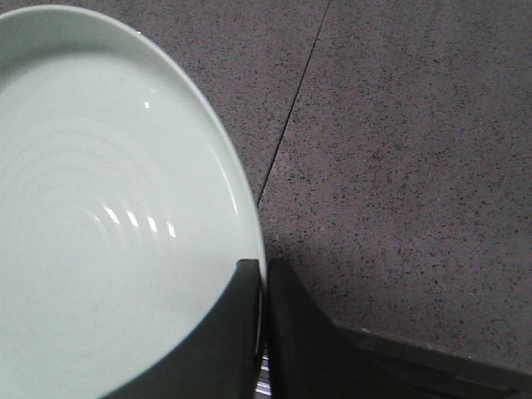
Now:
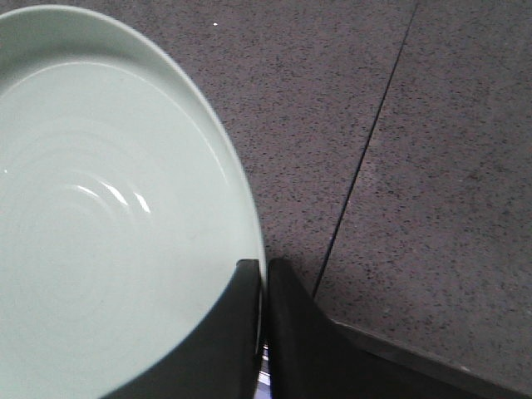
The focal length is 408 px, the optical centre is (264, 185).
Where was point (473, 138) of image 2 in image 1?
[376, 121]
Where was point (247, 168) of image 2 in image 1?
hidden
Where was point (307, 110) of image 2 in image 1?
[226, 109]
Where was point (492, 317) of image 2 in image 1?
[389, 281]
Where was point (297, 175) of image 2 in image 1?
hidden
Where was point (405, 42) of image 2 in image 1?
[318, 38]
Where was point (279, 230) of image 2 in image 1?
hidden
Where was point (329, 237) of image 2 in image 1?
hidden
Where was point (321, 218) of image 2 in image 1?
hidden
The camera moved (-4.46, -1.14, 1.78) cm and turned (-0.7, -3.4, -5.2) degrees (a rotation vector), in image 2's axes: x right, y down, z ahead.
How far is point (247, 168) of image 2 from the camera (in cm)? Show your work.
Match in image 1: hidden, so can't triangulate
Depth by eye ~ 34.2 cm
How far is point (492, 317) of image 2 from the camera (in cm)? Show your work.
Match in image 1: (389, 281)
Lens distortion: small
Corrected for the turn = (389, 281) rotated by (0.7, 3.4, 5.2) degrees = (406, 290)
Shift in x = 406 - 492 = -86 px
Pixels from centre = 406 - 264 = 142 px
Depth = (focal length * move right - pixels from centre * move ahead) / shift = (408 * (-4.46) - 142 * 1.78) / (-86) = (-1819.68 - 252.76) / (-86) = -2072.44 / (-86) = 24.1 cm
